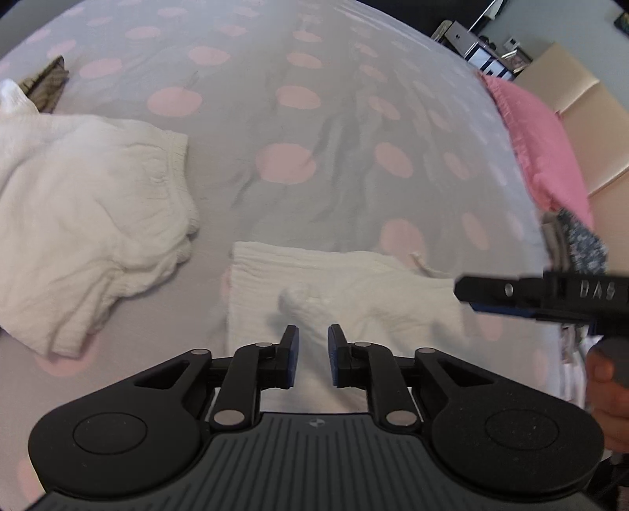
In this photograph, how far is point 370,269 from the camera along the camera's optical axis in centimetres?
28.3

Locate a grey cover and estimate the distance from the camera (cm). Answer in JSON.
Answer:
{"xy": [334, 130], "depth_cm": 40.1}

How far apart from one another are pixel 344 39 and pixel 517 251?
2.170 ft

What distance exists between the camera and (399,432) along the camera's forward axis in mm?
58

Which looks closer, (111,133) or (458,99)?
(111,133)

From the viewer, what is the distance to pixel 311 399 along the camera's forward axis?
237 mm

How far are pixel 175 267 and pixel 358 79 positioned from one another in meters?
0.516

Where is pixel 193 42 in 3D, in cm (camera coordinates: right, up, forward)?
(-22.3, 40.0, 38.5)

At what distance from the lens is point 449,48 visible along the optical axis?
4.627ft

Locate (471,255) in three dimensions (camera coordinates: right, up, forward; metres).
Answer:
(0.243, 0.012, 0.414)

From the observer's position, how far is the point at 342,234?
0.325 m

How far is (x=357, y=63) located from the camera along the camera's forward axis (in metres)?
0.554

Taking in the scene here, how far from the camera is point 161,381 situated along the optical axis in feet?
0.254

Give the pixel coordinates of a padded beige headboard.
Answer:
[582, 106]

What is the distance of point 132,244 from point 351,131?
0.348 metres

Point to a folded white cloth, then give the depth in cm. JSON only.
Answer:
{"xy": [354, 283], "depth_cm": 26.4}

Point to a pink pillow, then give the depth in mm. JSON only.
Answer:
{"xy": [539, 146], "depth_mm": 731}

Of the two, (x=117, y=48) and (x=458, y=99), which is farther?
(x=458, y=99)

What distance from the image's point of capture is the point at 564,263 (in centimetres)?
51.6

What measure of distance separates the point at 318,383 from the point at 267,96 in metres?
0.384

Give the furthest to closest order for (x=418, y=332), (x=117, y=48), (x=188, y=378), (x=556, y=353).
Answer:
(x=556, y=353) → (x=117, y=48) → (x=418, y=332) → (x=188, y=378)
